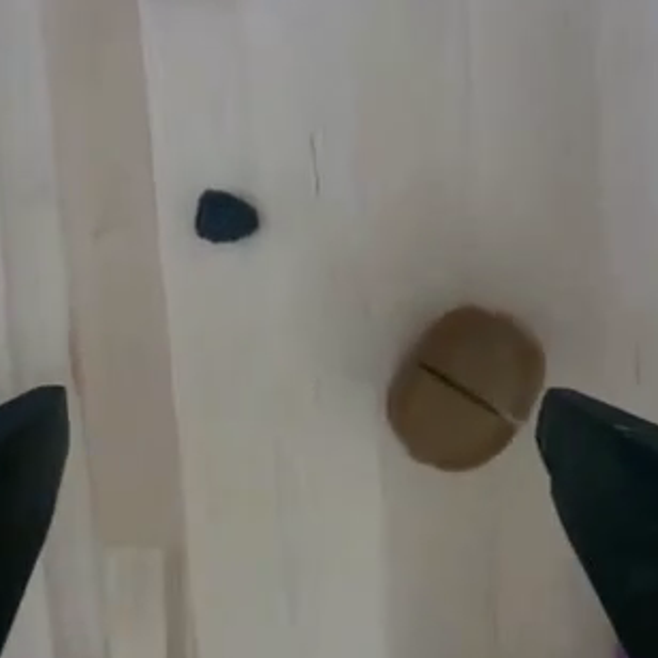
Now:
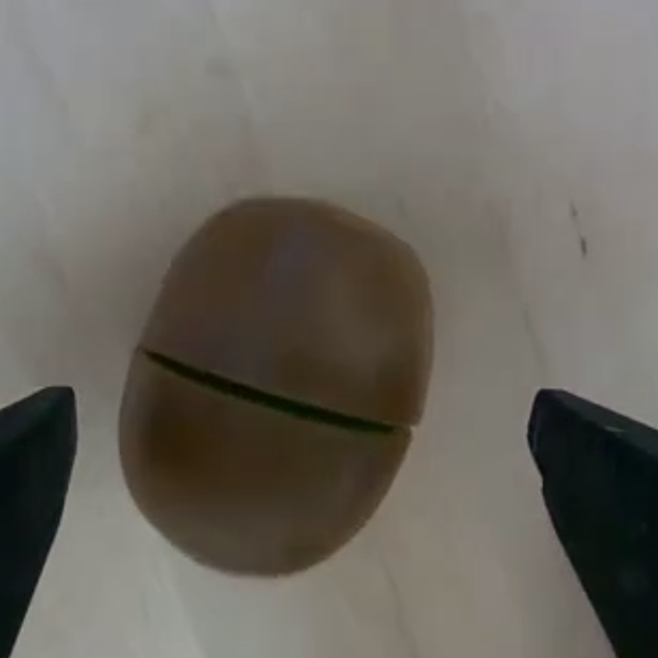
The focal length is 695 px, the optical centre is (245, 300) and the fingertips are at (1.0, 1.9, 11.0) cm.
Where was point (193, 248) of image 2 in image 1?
[444, 321]
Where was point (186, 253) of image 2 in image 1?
[440, 322]
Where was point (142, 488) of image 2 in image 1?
[397, 413]
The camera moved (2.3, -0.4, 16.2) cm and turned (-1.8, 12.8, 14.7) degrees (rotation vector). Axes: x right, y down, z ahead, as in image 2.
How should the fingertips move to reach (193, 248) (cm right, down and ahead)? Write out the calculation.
Match in image 1: (444, 321)
Lens distortion: small
With the camera's turn undone = (444, 321) rotated by (1.8, -12.8, -14.7) degrees = (281, 269)
Shift in x = 281 - 193 = 88 px
Pixels from centre = 281 - 245 = 36 px
Depth = (focal length * move right - pixels from centre * move ahead) / shift = (695 * 2.3 - 36 * 16.2) / 88 = (1598.5 - 583.2) / 88 = 1015.3 / 88 = 11.5 cm
Right of the camera = (x - centre x) * depth / focal length = (193 - 245) * 11.5 / 695 = -0.9 cm
Down from the camera = (y - centre y) * depth / focal length = (248 - 300) * 11.5 / 695 = -0.9 cm
From the fingertips = (right, down, depth) - fingertips = (-0.9, -0.9, 11.5) - (1.0, 1.9, 11.0) = (-1.9, -2.8, 0.5) cm
Would the fingertips close on that exact spot? no
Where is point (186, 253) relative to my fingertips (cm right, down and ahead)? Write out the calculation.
Match in image 1: (440, 322)
Lens distortion: small
With the camera's turn undone = (440, 322) rotated by (1.8, -12.8, -14.7) degrees = (278, 271)
Shift in x = 278 - 186 = 92 px
Pixels from centre = 278 - 245 = 33 px
Depth = (focal length * move right - pixels from centre * move ahead) / shift = (695 * 2.3 - 33 * 16.2) / 92 = (1598.5 - 534.6) / 92 = 1063.9 / 92 = 11.6 cm
Right of the camera = (x - centre x) * depth / focal length = (186 - 245) * 11.6 / 695 = -1.0 cm
Down from the camera = (y - centre y) * depth / focal length = (253 - 300) * 11.6 / 695 = -0.8 cm
From the fingertips = (right, down, depth) - fingertips = (-1.0, -0.8, 11.6) - (1.0, 1.9, 11.0) = (-2.0, -2.7, 0.6) cm
Would the fingertips close on that exact spot? no
